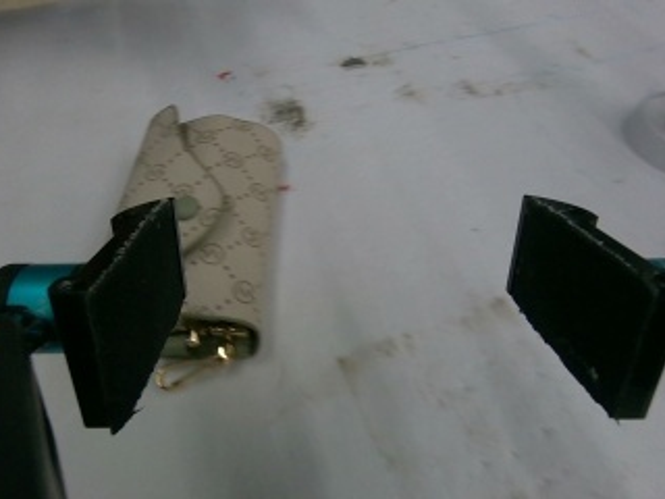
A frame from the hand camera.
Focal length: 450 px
the spot at pixel <229, 65> depth estimate (millimetres): 273
sensor-to-spot at pixel <429, 460> distance (millimetres): 146
the spot at pixel <568, 242>-to-spot at pixel <285, 235> depth gap (millimetres): 103
the spot at pixel <215, 331> observed depth (millimetres): 154
the spot at pixel <119, 123> depth from viewpoint (millimetres): 236
the spot at pixel <136, 325> camera distance (millimetres): 84
